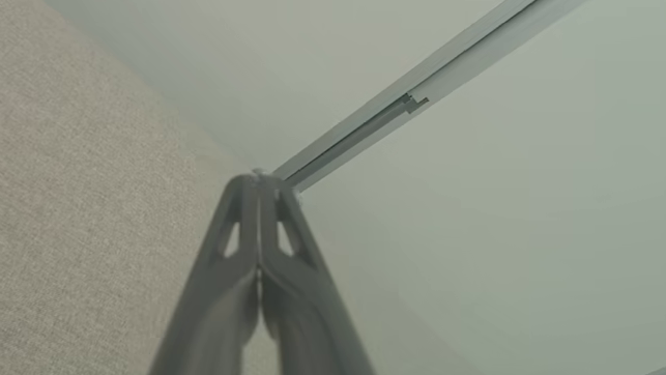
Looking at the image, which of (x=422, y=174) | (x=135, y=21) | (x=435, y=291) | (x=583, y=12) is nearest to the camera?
(x=135, y=21)

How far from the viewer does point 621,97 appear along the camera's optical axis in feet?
2.712

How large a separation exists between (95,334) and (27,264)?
44mm

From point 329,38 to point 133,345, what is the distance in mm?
540

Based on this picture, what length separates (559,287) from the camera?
1.091 m

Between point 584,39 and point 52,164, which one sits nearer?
point 52,164

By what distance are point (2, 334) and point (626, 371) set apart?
4.760 feet

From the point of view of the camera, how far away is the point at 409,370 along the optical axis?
1.636 ft

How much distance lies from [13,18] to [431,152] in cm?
65.8

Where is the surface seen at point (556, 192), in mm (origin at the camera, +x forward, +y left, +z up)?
(931, -386, -6)

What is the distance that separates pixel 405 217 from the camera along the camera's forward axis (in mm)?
922

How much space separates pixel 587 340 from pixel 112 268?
3.994 ft

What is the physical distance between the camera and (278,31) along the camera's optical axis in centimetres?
66.9

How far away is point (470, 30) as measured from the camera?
0.722 metres

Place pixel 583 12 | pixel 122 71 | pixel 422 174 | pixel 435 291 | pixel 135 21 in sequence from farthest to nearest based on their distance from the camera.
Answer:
pixel 435 291
pixel 422 174
pixel 583 12
pixel 135 21
pixel 122 71

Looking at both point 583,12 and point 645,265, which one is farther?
point 645,265

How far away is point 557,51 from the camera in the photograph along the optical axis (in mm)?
762

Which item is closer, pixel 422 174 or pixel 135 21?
pixel 135 21

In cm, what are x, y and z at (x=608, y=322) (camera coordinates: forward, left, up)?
(118.1, -59.2, -29.1)

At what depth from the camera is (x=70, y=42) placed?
350 mm

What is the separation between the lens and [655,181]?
0.943 m

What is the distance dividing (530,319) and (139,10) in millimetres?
992

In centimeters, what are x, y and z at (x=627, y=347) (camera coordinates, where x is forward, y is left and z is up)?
(125.4, -66.9, -36.5)
